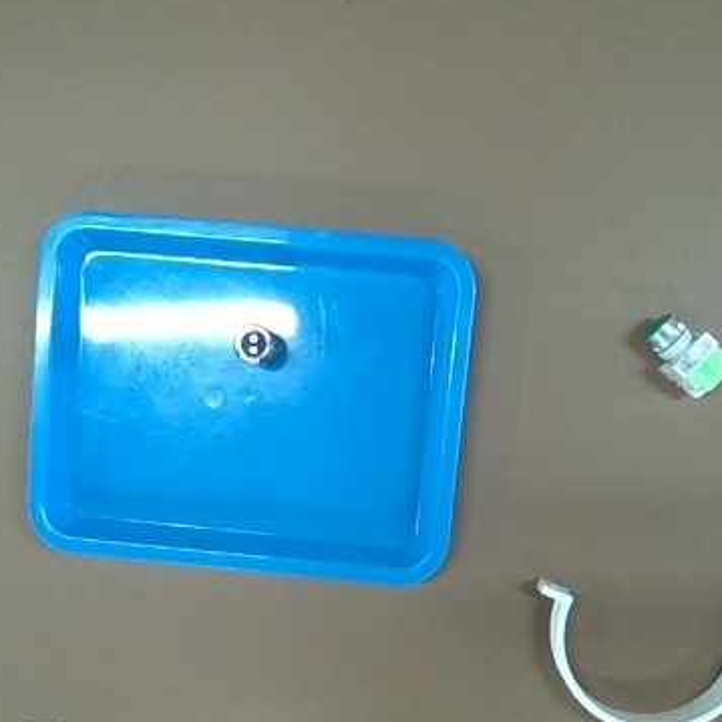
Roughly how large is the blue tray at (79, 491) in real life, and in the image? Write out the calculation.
Physical span ≈ 33.1 cm
Edge pixels: (34, 375), (462, 417)
Span in the image = sqrt((462 - 34)^2 + (417 - 375)^2) = 430 px
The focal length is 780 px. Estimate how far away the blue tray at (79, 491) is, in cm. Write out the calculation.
Distance from the camera = focal length * physical span / span in the image = 780 * 33.1 / 430 = 60.0 cm
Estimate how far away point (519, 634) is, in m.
0.637
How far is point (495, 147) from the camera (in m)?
0.596
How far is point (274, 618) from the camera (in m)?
0.642
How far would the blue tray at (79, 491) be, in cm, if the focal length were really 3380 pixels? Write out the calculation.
Distance from the camera = focal length * physical span / span in the image = 3380 * 33.1 / 430 = 260.2 cm
